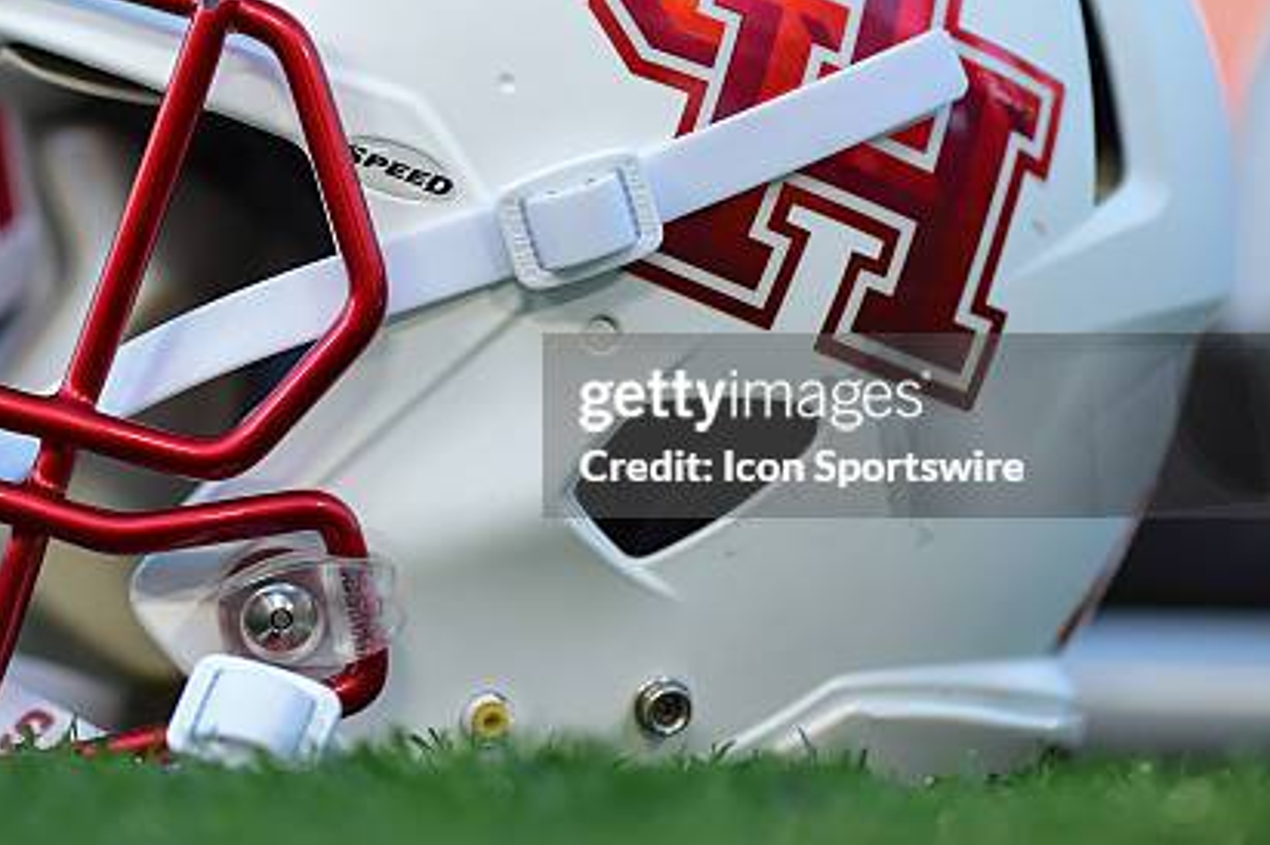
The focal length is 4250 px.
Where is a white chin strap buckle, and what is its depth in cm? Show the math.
Position in the image: (251, 713)
Edges: (174, 713), (337, 717)
Apparent size = √((337 − 174)² + (717 − 713)²) = 163 px
Actual size ≈ 3.2 cm
Distance from the camera = focal length × actual size / apparent size = 4250 × 3.2 / 163 = 83.4 cm
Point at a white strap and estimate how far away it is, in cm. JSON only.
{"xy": [531, 217], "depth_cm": 86.4}
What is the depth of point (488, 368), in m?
0.874
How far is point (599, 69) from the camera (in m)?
0.870
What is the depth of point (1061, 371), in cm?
91.2
